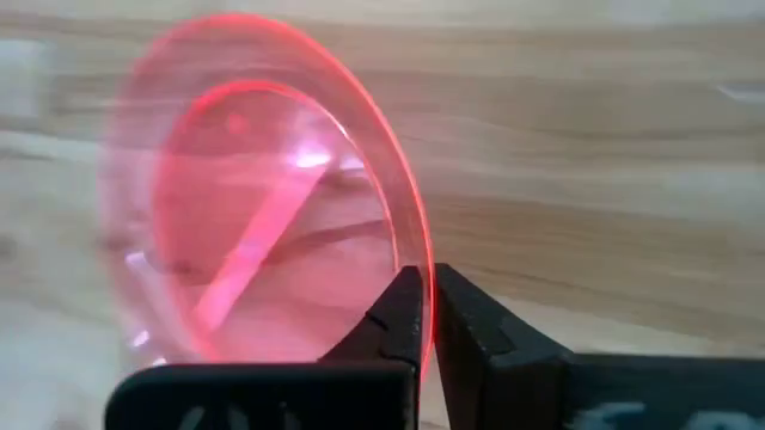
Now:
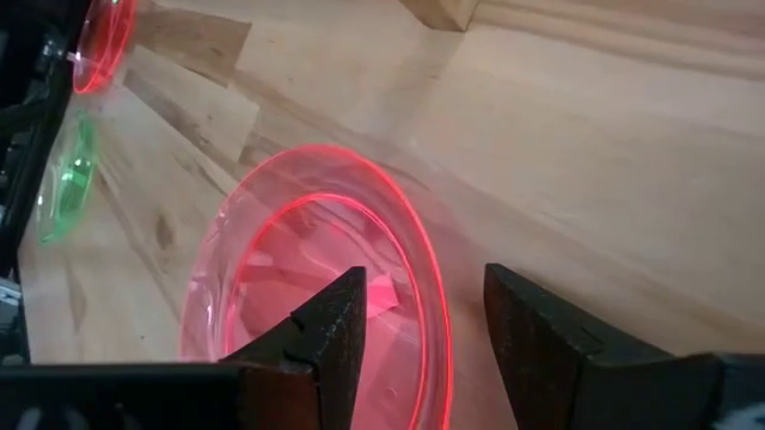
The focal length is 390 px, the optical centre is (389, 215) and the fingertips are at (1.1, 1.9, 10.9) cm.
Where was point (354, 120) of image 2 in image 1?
[171, 10]
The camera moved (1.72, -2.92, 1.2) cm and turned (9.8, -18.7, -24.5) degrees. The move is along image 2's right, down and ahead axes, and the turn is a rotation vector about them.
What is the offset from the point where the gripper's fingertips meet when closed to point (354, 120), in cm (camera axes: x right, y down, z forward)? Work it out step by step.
Same point in image 1: (171, 10)
Lens distortion: small
Without the rotation = (171, 10) rotated by (-9.8, 18.7, 24.5) degrees = (396, 65)
Shift in y = 65 - 120 = -55 px
Pixels from centre = 65 - 215 = -150 px
Depth = (focal length · move down - pixels from centre · move ahead) / shift = (390 · (-2.92) - (-150) · 1.2) / (-55) = (-1138.8 - (-180)) / (-55) = -958.8 / (-55) = 17.4 cm
Right of the camera = (x - centre x) · depth / focal length = (354 - 389) · 17.4 / 390 = -1.6 cm
Down from the camera = (y - centre y) · depth / focal length = (120 - 215) · 17.4 / 390 = -4.2 cm
From the fingertips = (right, down, depth) - fingertips = (-1.6, -4.2, 17.4) - (1.1, 1.9, 10.9) = (-2.7, -6.1, 6.5) cm
Between the fingers? no
